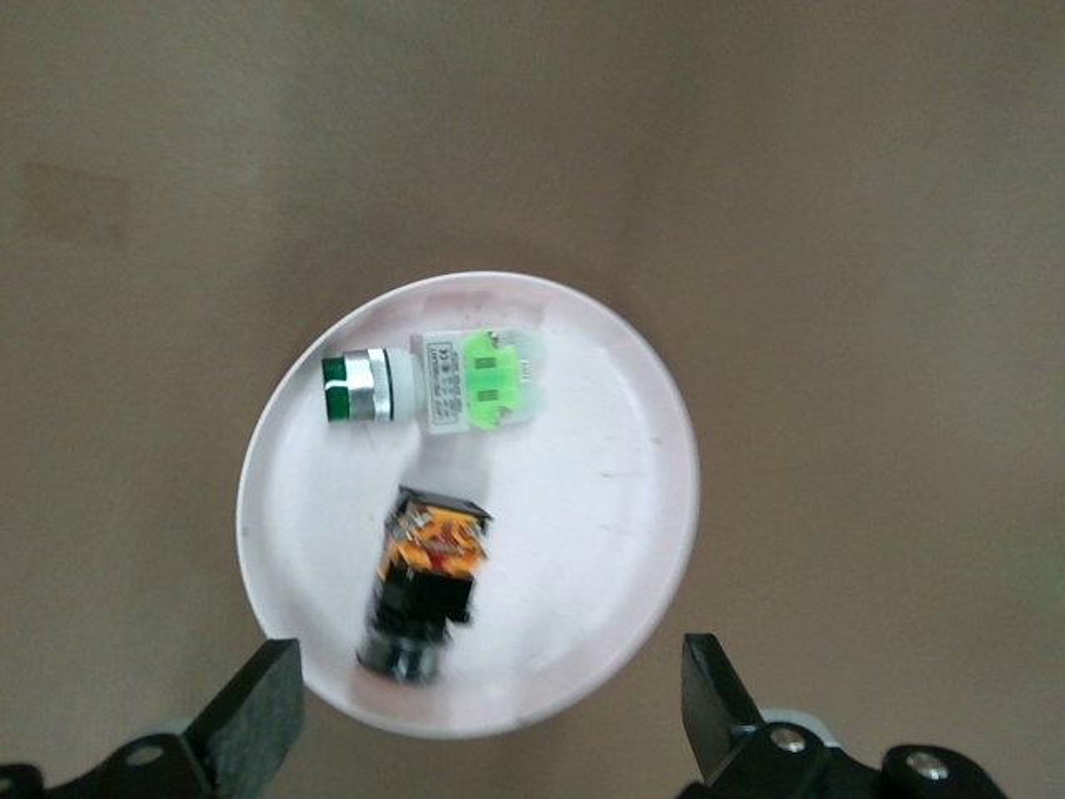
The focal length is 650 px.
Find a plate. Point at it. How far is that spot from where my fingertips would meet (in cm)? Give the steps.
Where the fingertips would meet: pixel (497, 650), depth ≈ 16.4 cm
Plate: pixel (589, 486), depth ≈ 28.4 cm
Ahead = object depth - fingertip depth = 28.4 - 16.4 = 12.0 cm
Right of the fingertips ≈ 3.3 cm
Down from the fingertips ≈ -2.7 cm
Straight-line distance = √(ahead² + right² + down²) = √(12.0² + 3.3² + (-2.7)²) = 12.7 cm
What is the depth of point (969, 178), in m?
0.347
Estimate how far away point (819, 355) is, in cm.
32.3
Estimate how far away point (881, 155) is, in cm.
32.4
